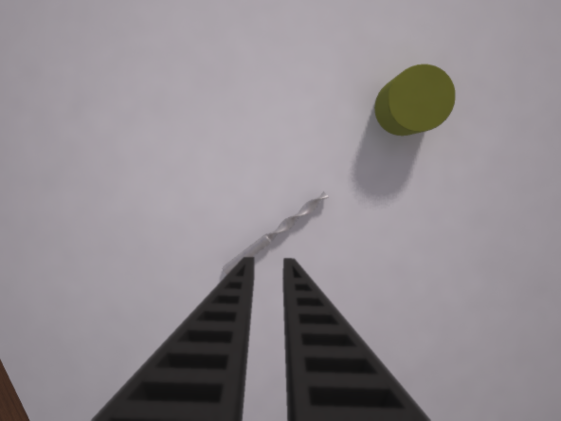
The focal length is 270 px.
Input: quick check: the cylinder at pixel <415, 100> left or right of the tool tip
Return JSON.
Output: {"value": "right"}
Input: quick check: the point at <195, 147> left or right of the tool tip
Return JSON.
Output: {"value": "left"}
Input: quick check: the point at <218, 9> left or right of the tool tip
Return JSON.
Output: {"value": "left"}
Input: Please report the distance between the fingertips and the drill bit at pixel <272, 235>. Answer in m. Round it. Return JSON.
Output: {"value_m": 0.06}
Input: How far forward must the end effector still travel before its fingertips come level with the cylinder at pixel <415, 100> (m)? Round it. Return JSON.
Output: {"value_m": 0.06}
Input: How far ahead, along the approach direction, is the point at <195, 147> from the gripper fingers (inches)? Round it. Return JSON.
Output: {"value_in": 3}
